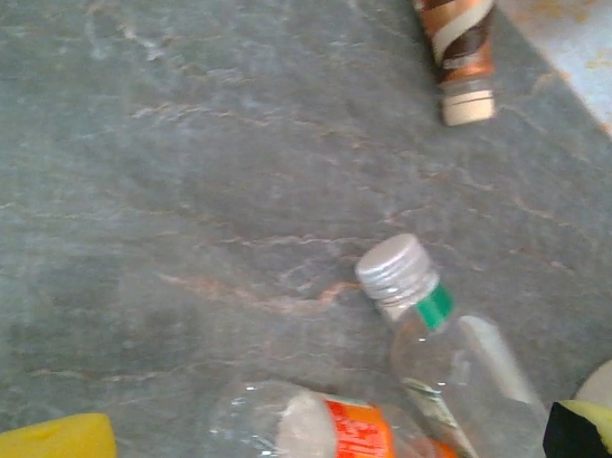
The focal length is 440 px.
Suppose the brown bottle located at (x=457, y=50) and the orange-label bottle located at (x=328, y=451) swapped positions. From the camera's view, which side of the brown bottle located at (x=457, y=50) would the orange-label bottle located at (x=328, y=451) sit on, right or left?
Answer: Right.
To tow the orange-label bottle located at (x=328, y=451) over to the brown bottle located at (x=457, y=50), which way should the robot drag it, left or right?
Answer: Right.
